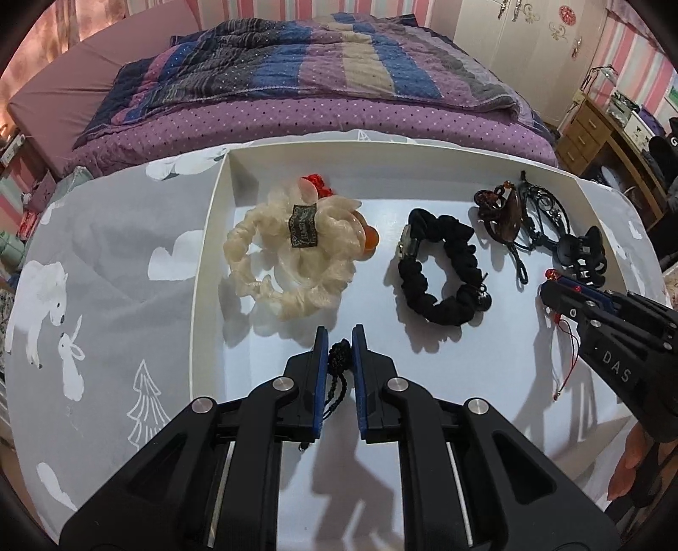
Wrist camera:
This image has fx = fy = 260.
Seen from the wrist camera, is moving the pale scrunchie near (x=323, y=270) toward the black scrunchie near (x=471, y=299) a move to the right or to the left?

right

With an aperture of 100 mm, is the gripper too narrow for the pale scrunchie near (x=323, y=270)?

no

